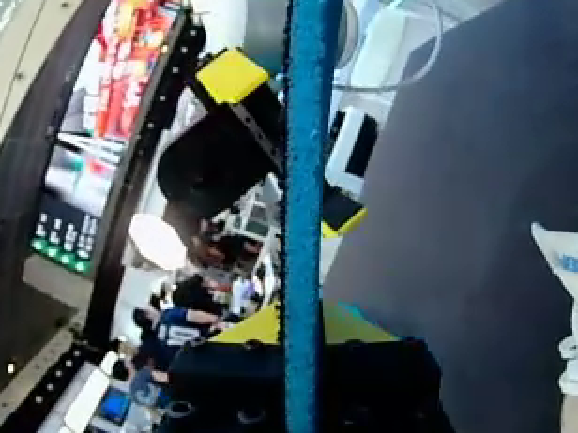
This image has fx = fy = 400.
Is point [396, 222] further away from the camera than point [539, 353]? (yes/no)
Yes.
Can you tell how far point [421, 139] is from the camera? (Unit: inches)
~30.8 inches.
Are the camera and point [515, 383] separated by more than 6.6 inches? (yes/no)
Yes.
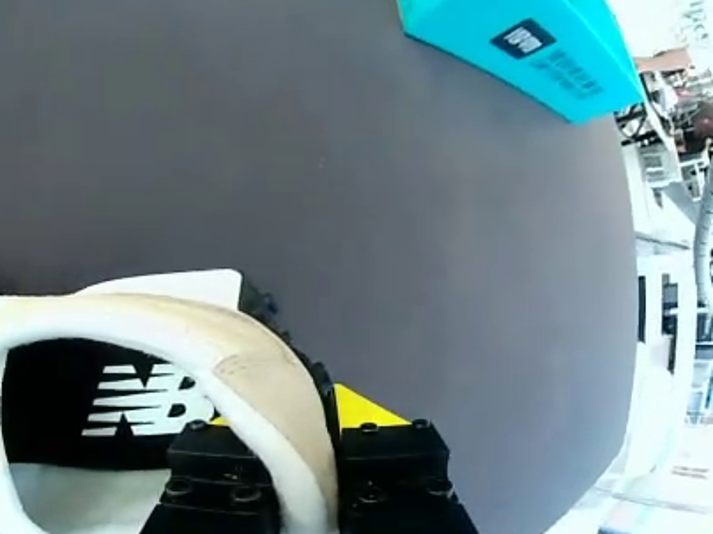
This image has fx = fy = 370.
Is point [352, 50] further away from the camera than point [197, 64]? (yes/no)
Yes.
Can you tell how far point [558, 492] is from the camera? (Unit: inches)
~17.2 inches.
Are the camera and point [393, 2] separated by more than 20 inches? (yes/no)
No.
